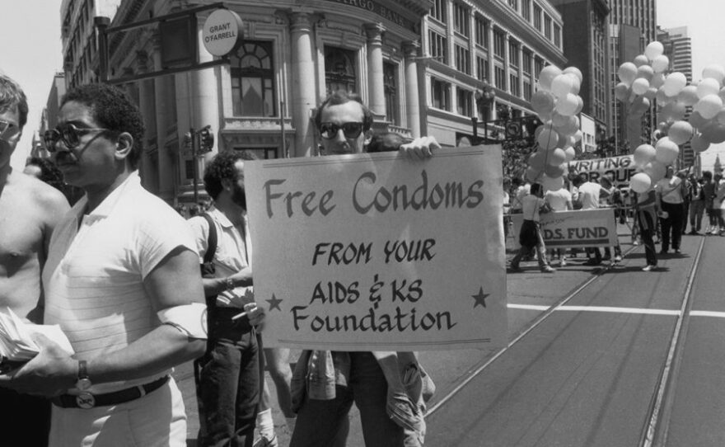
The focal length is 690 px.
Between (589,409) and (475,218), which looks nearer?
(475,218)

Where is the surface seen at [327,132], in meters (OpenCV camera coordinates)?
(-0.14, -0.38, 2.85)

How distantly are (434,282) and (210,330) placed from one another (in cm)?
172

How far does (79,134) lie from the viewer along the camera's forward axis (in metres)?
2.06

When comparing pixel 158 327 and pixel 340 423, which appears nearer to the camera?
pixel 158 327

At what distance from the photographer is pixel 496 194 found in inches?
100.0

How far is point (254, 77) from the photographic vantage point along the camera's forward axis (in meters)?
38.1

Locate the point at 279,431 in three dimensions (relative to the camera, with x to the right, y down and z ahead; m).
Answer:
(-0.59, 1.47, 4.87)

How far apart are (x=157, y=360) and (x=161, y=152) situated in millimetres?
41902

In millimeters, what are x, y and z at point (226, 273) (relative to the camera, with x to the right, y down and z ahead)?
(-773, 284, 3930)

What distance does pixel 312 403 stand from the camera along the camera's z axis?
2.87 meters

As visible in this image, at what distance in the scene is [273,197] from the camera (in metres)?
2.67

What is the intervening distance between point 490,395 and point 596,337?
2333 millimetres

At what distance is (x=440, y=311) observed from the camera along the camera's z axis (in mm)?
2592

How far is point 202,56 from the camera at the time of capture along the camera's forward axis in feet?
112

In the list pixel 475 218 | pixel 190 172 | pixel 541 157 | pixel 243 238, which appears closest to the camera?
pixel 475 218

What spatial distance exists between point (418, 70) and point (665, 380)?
46655mm

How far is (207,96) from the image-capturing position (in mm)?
35688

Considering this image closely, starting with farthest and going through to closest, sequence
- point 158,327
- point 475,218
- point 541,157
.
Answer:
point 541,157
point 475,218
point 158,327

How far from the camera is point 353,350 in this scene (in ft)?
8.75

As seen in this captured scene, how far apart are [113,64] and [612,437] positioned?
51642mm

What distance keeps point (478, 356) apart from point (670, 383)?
5.68 feet

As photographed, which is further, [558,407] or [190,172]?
[190,172]
